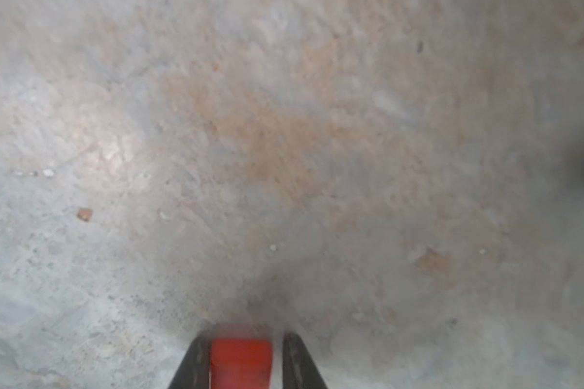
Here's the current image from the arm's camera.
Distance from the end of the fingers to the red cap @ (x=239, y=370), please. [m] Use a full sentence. The red cap @ (x=239, y=370) lies roughly 0.007 metres from the fingertips.
